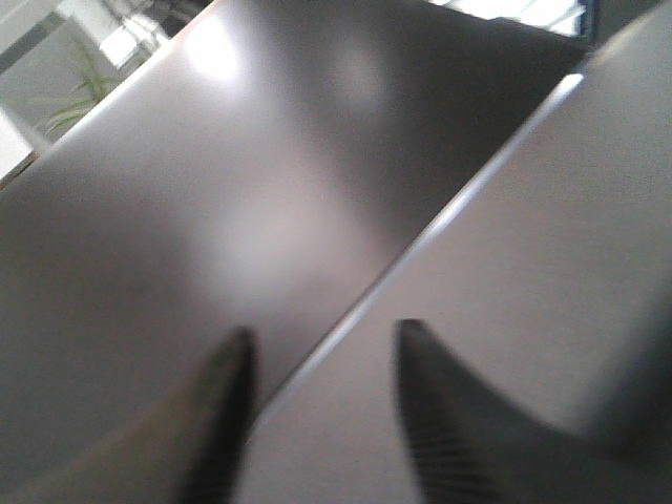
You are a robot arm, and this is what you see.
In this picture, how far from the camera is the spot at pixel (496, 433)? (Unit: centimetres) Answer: 7.2 centimetres.
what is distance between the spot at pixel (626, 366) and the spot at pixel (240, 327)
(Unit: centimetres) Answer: 19.5 centimetres.
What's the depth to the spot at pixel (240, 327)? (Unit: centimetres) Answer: 29.7 centimetres.
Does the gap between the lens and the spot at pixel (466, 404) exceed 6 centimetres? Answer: Yes.
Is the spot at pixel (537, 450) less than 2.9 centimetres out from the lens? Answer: No.
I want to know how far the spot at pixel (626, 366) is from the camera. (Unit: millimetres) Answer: 236 millimetres.
